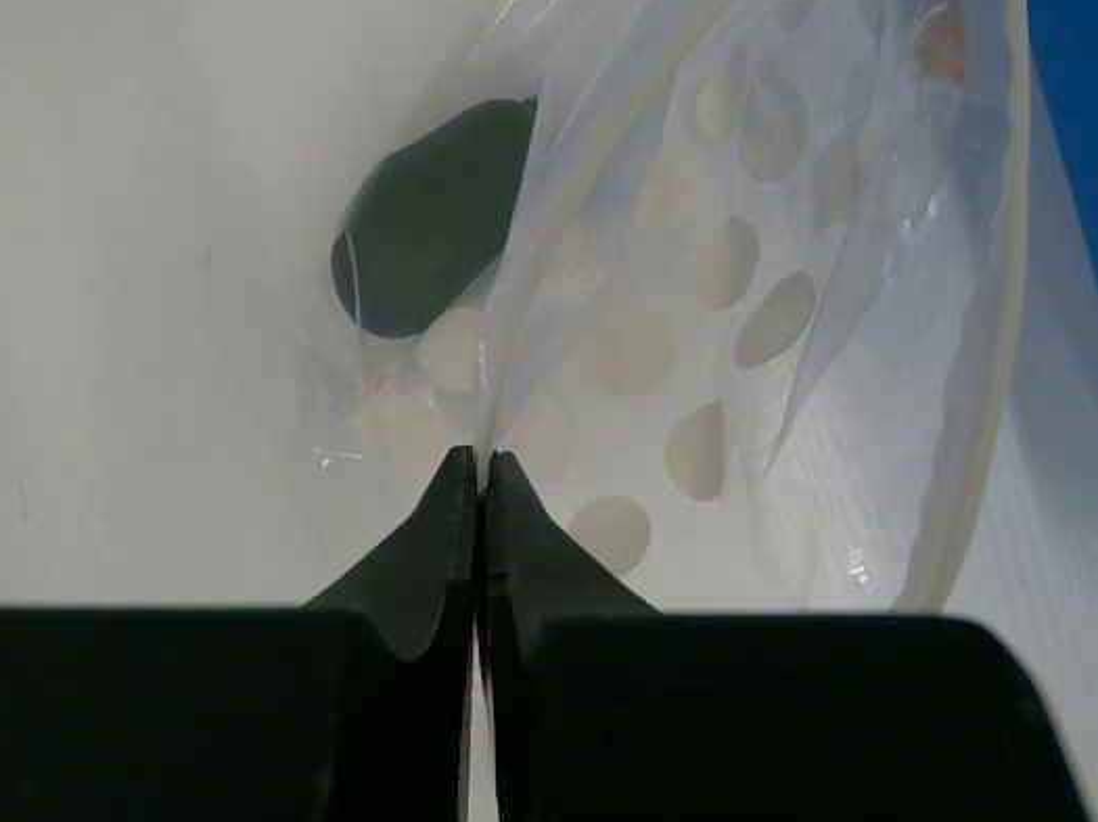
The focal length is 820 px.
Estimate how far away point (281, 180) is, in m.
0.347
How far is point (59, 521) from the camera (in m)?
0.382
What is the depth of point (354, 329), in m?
0.344
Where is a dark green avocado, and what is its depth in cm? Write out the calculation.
Location: (427, 220)
Endpoints: (343, 305), (534, 114)
Size in pixels = √((534 − 343)² + (305 − 114)²) = 270 px
True size ≈ 11.0 cm
Depth = focal length × true size ÷ size in pixels = 820 × 11.0 ÷ 270 = 33.4 cm
